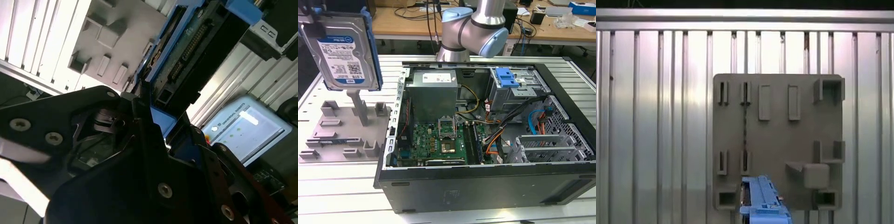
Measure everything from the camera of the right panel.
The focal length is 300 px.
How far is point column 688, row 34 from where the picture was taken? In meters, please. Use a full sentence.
The camera is separated from point column 688, row 34 by 0.502 m.
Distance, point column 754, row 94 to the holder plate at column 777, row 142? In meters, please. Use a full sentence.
From point column 754, row 94 to the holder plate at column 777, row 142 it is 0.085 m.
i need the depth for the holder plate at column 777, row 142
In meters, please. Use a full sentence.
Along the camera's viewing axis, the holder plate at column 777, row 142 is 0.475 m out.
